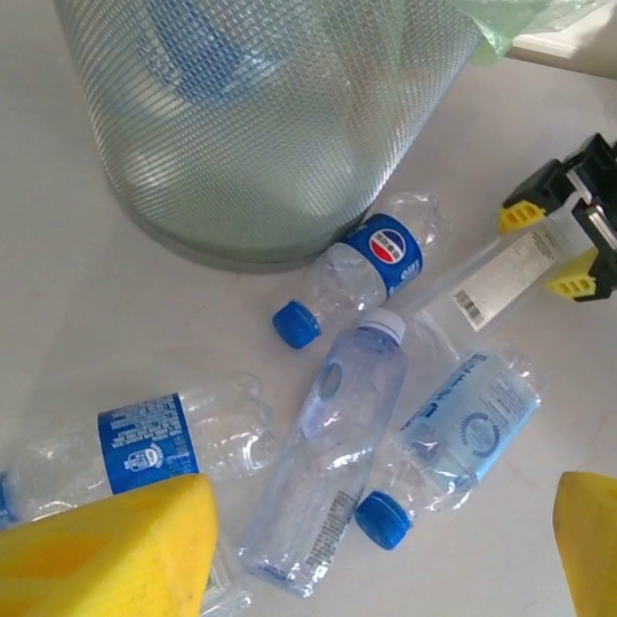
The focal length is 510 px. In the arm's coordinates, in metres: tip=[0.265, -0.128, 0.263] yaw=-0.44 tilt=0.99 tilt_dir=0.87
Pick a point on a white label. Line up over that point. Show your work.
White label: pixel (495, 285)
Spot straight below the gripper: (236, 556)
Offset right in the image ≈ 0.161 m
Offset up in the image ≈ 0.181 m
Image right, in the arm's axes = (cos(yaw), sin(yaw)) = (cos(-0.44), sin(-0.44)) = (0.905, -0.426)
Image up, in the arm's axes = (-sin(yaw), cos(yaw)) = (0.426, 0.905)
Move = offset right × image right + offset up × image up = 0.161 × (0.905, -0.426) + 0.181 × (0.426, 0.905) = (0.223, 0.095) m
Goal = tip + move = (0.265, -0.128) + (0.223, 0.095) = (0.488, -0.033) m
Distance to move = √(0.223² + 0.095²) = 0.242 m
Lined up to begin with (within 0.02 m)? 0.242 ≥ 0.02, so no
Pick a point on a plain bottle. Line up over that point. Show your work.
Plain bottle: pixel (305, 511)
Spot straight below the gripper: (236, 556)
Offset right in the image ≈ 0.031 m
Offset up in the image ≈ 0.021 m
Image right, in the arm's axes = (cos(yaw), sin(yaw)) = (cos(-0.44), sin(-0.44)) = (0.905, -0.426)
Image up, in the arm's axes = (-sin(yaw), cos(yaw)) = (0.426, 0.905)
Move = offset right × image right + offset up × image up = 0.031 × (0.905, -0.426) + 0.021 × (0.426, 0.905) = (0.037, 0.006) m
Goal = tip + move = (0.265, -0.128) + (0.037, 0.006) = (0.302, -0.122) m
Distance to move = √(0.037² + 0.006²) = 0.037 m
Lined up to begin with (within 0.02 m)? 0.037 ≥ 0.02, so no
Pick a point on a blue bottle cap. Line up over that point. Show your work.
Blue bottle cap: pixel (383, 519)
Spot straight below the gripper: (236, 556)
Offset right in the image ≈ 0.077 m
Offset up in the image ≈ 0.019 m
Image right, in the arm's axes = (cos(yaw), sin(yaw)) = (cos(-0.44), sin(-0.44)) = (0.905, -0.426)
Image up, in the arm's axes = (-sin(yaw), cos(yaw)) = (0.426, 0.905)
Move = offset right × image right + offset up × image up = 0.077 × (0.905, -0.426) + 0.019 × (0.426, 0.905) = (0.078, -0.016) m
Goal = tip + move = (0.265, -0.128) + (0.078, -0.016) = (0.343, -0.144) m
Distance to move = √(0.078² + (-0.016)²) = 0.080 m
Lined up to begin with (within 0.02 m)? 0.080 ≥ 0.02, so no
